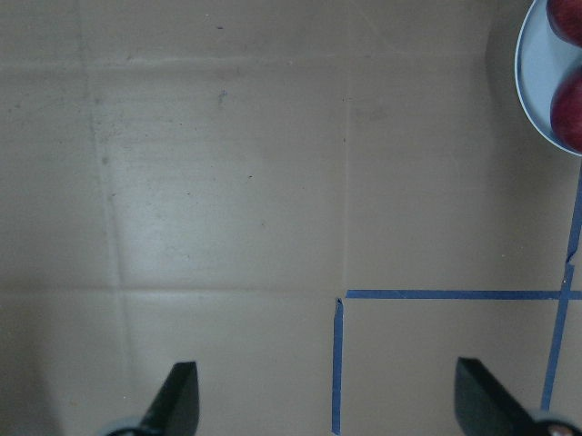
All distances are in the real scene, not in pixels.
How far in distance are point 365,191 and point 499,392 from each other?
1.038 ft

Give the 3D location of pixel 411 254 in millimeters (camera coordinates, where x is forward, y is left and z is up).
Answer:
(442, -125, -37)

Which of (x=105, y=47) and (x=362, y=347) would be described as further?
(x=362, y=347)

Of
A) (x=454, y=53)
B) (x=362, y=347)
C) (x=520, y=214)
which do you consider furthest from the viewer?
(x=362, y=347)

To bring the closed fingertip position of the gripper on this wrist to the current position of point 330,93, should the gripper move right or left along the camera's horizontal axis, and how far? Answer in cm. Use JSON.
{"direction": "right", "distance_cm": 2.4}

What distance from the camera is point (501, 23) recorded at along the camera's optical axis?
1.244ft

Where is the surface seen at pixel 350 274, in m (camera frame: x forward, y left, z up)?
(0.451, -0.062, -0.059)

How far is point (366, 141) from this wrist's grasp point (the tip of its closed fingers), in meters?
0.292

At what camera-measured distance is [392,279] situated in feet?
1.478

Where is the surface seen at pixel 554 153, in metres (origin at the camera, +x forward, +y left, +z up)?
(0.408, -0.254, 0.064)

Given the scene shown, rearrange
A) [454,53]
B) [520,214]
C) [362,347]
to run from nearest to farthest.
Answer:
[454,53] < [520,214] < [362,347]

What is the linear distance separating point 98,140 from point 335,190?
0.795 feet

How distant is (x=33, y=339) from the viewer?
485 mm

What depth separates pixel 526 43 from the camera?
374 mm

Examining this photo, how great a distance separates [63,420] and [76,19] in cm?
45.7

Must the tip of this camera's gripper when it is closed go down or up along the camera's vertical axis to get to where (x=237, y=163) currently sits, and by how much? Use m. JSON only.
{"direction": "up", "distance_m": 0.114}

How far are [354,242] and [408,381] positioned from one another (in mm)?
180

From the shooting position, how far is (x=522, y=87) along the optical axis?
15.13 inches

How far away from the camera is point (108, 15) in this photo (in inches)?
15.40

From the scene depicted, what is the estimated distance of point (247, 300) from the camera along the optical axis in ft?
1.521

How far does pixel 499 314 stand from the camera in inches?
17.98

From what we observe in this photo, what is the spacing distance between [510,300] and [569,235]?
0.290 ft

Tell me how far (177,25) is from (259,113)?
109 mm

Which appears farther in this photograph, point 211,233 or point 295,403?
point 295,403

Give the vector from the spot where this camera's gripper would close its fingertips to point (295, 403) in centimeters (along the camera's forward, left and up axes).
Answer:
(33.7, 0.9, -16.0)

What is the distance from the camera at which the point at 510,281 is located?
446 millimetres

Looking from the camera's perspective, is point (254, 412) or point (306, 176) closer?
point (306, 176)
